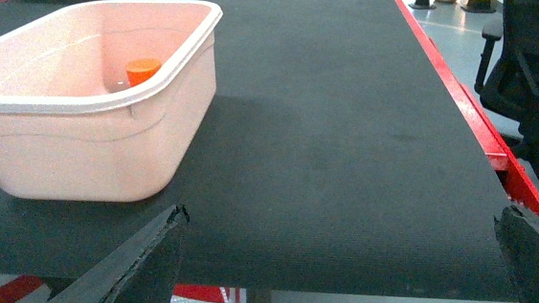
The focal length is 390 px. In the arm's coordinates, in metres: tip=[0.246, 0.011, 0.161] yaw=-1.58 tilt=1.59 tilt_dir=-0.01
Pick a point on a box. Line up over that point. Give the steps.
Box: at (98, 130)
Where the gripper would land: below the picture
Offset right in the picture ~ -0.198 m
Offset up in the picture ~ 0.221 m
Picture right, in the arm's axes = (cos(yaw), sin(yaw)) = (cos(-1.58), sin(-1.58)) = (-0.009, -1.000)
Picture up, in the arm's axes = (-sin(yaw), cos(yaw)) = (1.000, -0.009)
Move = offset right * picture right + offset up * picture up = -0.198 * (-0.009, -1.000) + 0.221 * (1.000, -0.009) = (0.223, 0.196) m
Target = tip + move = (0.246, 0.011) + (0.223, 0.196) = (0.469, 0.207) m
Distance to move = sqrt(0.223**2 + 0.196**2) = 0.297 m
Lined up before the move (within 0.02 m)? 0.297 >= 0.02, so no
